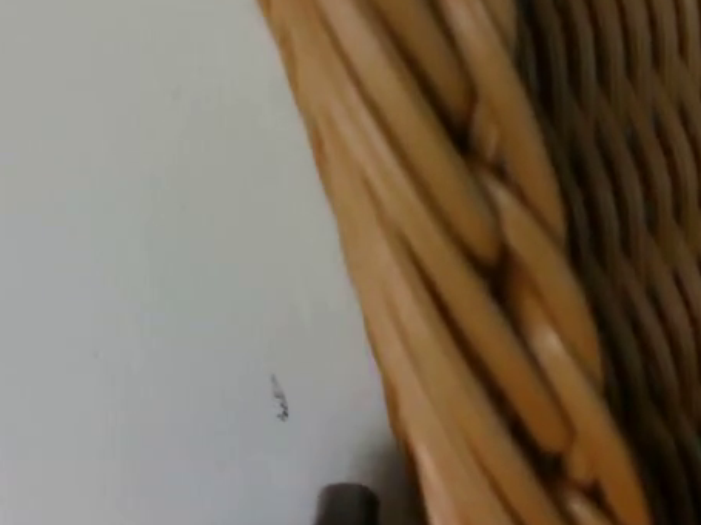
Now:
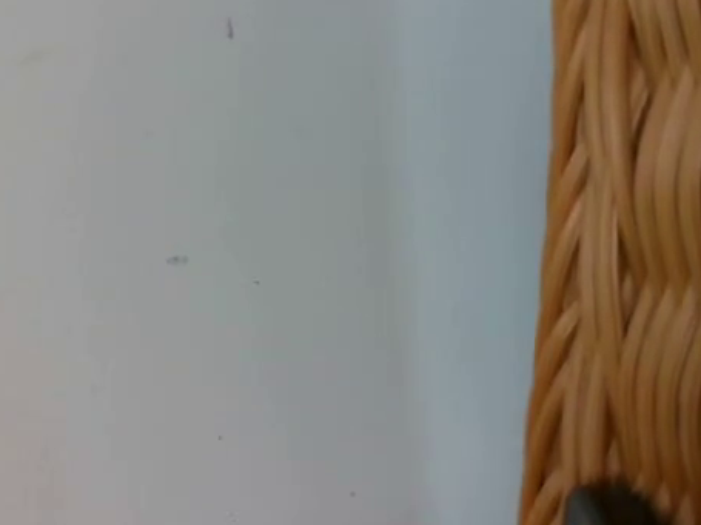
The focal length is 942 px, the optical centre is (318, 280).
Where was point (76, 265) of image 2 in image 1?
out of view
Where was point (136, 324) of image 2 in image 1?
out of view
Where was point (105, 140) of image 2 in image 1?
out of view
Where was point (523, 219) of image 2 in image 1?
out of view
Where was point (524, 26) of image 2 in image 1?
out of view
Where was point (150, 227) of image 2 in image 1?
out of view
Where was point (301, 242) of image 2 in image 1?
out of view
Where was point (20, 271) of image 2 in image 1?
out of view
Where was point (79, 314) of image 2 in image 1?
out of view
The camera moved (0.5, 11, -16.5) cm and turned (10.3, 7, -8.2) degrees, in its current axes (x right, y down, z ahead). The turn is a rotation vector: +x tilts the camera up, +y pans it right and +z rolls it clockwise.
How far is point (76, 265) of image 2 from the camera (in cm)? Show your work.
Same point in image 1: out of view, so can't triangulate
Depth ≈ 26.3 cm
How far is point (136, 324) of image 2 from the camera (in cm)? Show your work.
Same point in image 1: out of view, so can't triangulate
Depth ≈ 27.1 cm
